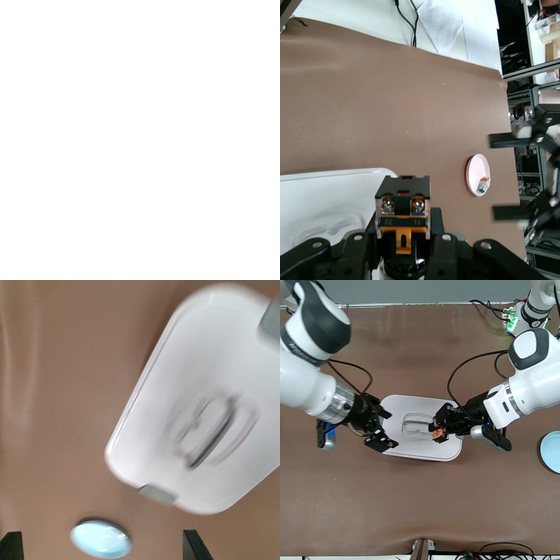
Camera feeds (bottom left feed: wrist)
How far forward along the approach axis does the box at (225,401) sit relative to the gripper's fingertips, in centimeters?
19.8 centimeters.
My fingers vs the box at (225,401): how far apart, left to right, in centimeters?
Right: 14.9 centimeters.
